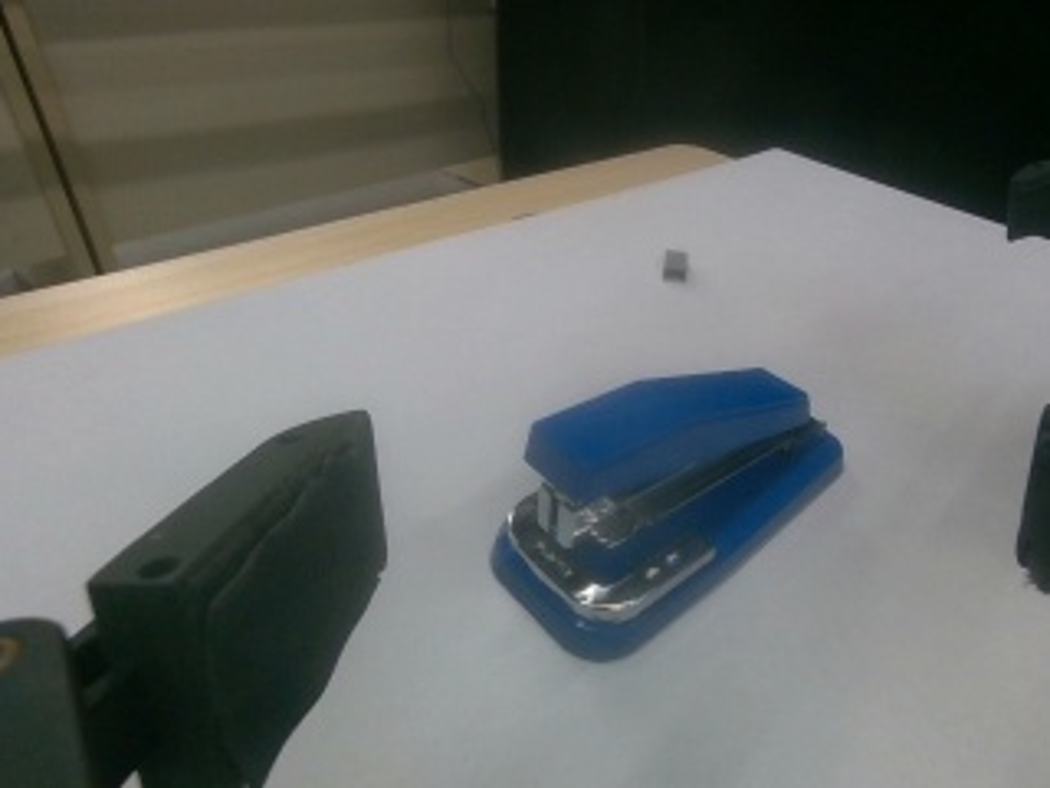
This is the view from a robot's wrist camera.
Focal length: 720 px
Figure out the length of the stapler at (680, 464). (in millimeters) 114 mm
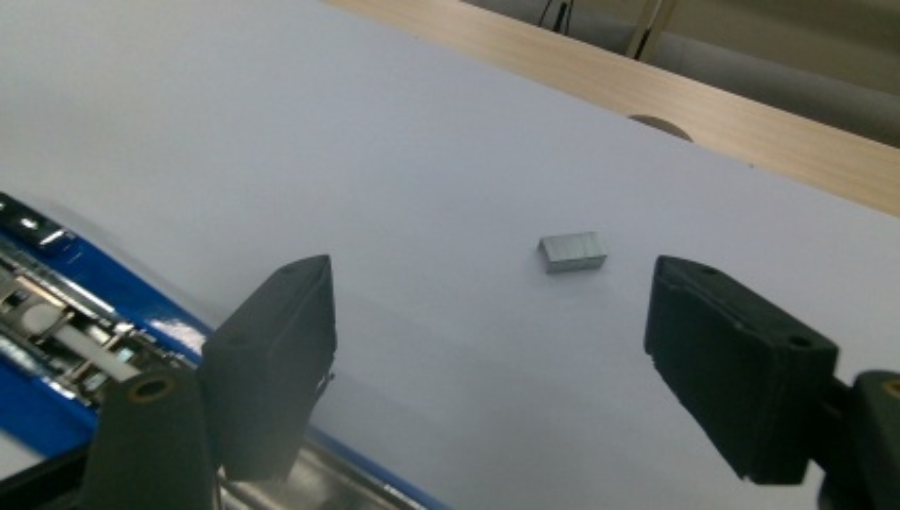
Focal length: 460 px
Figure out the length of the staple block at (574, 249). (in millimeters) 23 mm
